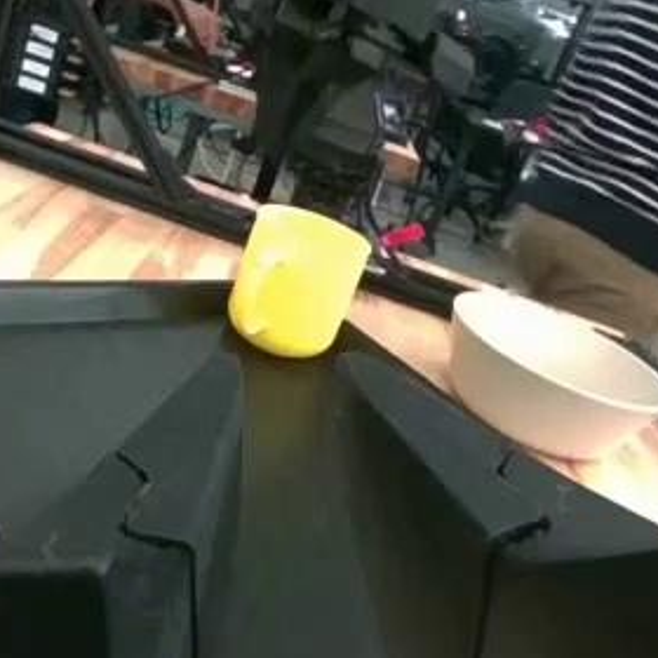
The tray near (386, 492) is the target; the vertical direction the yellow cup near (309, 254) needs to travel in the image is down.
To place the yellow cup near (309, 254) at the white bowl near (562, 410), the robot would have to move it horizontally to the right in the image.
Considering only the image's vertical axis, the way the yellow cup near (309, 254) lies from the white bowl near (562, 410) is up.
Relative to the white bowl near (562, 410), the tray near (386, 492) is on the left in the image.
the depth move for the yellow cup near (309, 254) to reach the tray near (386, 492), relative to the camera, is closer
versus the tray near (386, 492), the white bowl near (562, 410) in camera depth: farther
